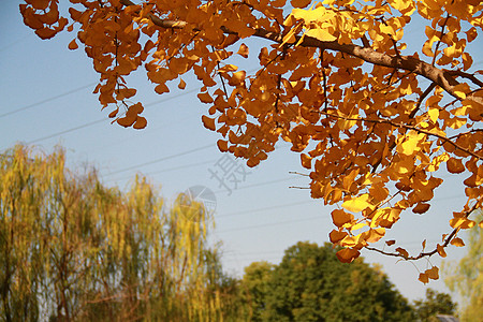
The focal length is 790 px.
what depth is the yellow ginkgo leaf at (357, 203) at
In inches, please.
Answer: That's 71.7 in.
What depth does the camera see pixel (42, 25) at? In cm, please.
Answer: The camera is 210.9 cm from pixel (42, 25).
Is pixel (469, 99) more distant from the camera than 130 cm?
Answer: yes
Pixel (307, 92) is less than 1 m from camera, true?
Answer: no
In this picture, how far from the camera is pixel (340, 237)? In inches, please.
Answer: Depth: 73.2 in.
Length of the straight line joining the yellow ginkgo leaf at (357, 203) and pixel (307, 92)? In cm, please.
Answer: The distance is about 55.3 cm.
